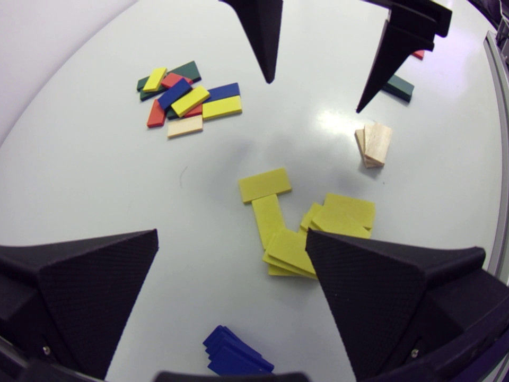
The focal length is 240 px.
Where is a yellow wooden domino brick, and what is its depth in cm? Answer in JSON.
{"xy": [225, 106], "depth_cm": 24.7}
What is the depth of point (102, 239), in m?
0.074
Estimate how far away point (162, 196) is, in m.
0.225
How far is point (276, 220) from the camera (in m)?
0.184
